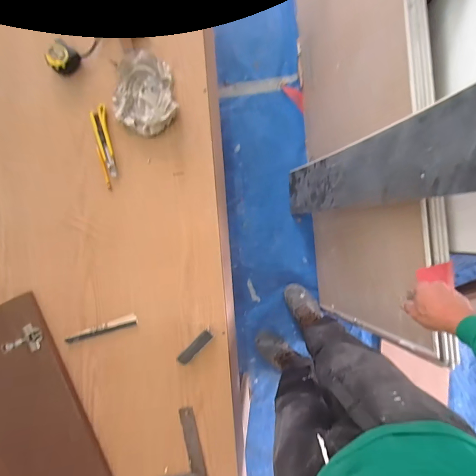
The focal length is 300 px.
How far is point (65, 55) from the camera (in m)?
0.721
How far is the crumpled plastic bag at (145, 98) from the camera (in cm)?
72.0
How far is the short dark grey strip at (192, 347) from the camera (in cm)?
70.1
